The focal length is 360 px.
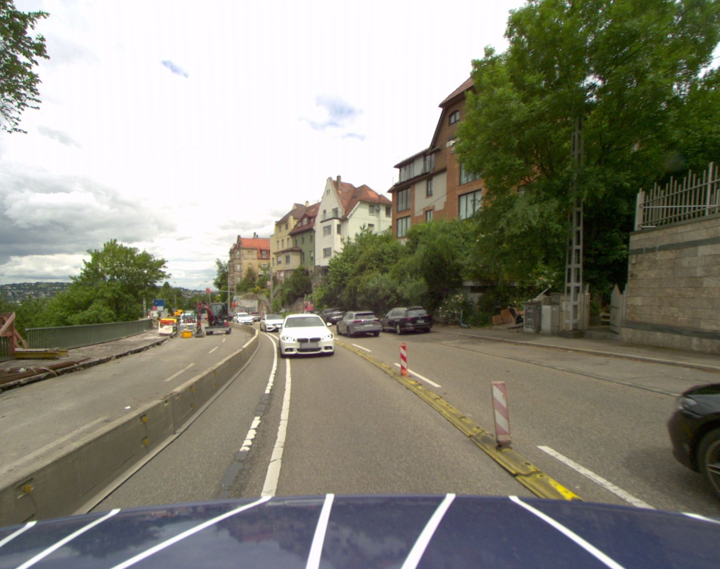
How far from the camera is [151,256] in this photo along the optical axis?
34623mm

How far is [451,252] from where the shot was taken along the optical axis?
22.0 m

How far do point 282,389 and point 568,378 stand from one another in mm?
6133

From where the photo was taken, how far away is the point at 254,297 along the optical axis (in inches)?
2792

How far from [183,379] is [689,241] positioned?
1331 cm

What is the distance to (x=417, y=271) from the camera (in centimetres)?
2746

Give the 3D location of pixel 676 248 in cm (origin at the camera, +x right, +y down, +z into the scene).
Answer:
(819, -89, 1018)

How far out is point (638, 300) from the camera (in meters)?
11.3

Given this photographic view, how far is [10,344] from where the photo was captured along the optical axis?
11196 millimetres

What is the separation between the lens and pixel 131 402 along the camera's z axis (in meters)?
6.60

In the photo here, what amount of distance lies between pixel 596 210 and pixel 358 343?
10.5 metres

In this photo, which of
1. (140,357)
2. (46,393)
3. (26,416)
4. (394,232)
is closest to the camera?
(26,416)

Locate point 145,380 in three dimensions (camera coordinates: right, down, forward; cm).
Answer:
(-576, 256, 891)

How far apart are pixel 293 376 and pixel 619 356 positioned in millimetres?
8545

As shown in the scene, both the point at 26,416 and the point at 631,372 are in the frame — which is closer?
the point at 26,416

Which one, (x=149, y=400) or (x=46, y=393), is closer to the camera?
(x=149, y=400)

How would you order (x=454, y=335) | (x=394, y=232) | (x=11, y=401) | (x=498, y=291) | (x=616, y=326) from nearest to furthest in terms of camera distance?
(x=11, y=401), (x=616, y=326), (x=454, y=335), (x=498, y=291), (x=394, y=232)

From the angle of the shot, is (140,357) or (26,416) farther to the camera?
(140,357)

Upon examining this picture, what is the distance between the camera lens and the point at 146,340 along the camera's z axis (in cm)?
2123

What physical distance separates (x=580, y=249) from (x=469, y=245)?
1211cm

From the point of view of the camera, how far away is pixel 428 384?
7.67m

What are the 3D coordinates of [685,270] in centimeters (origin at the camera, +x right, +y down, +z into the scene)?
(818, -30, 985)

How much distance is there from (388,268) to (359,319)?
15.5 metres
